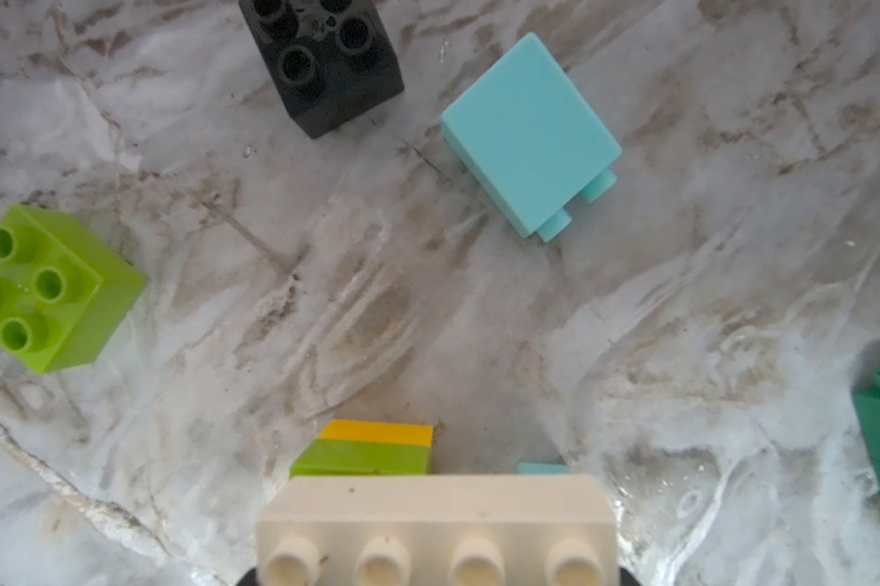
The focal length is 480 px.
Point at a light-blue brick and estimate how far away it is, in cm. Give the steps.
Pixel: (531, 135)
Endpoints: (481, 75), (576, 196)
Size in pixels = √((576 - 481)² + (196 - 75)²) = 154 px
Physical size ≈ 3.9 cm
Distance = focal length × physical size / size in pixels = 480 × 3.9 / 154 = 12.2 cm
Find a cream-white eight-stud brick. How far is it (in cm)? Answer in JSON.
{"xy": [435, 525], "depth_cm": 8.2}
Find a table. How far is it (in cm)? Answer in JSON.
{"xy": [726, 268], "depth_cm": 14.1}
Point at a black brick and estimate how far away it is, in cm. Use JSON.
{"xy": [323, 39], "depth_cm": 12.3}
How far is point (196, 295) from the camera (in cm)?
14.8
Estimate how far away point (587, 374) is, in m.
0.145
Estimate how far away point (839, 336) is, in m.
0.141
